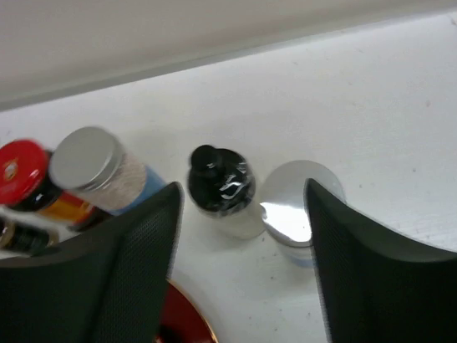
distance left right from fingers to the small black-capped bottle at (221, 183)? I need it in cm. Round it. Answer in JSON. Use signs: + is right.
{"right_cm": -2}

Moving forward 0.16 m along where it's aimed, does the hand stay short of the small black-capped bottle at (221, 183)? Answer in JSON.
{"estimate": false}

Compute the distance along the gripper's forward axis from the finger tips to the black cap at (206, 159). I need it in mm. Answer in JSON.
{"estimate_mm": 73}

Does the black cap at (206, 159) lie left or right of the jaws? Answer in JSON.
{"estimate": "left"}

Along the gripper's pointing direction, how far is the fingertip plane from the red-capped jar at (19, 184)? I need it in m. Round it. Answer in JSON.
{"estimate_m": 0.08}

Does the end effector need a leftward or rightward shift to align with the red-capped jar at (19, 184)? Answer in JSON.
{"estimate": "left"}

